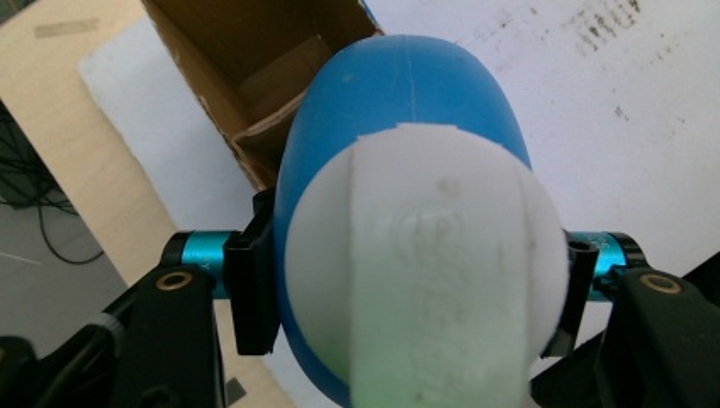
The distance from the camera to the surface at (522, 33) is 35 centimeters.
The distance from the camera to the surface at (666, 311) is 6 centimeters.
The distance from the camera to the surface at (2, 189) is 106 centimeters.
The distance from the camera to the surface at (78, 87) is 37 centimeters.
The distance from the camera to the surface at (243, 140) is 19 centimeters.
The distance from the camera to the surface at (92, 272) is 107 centimeters.
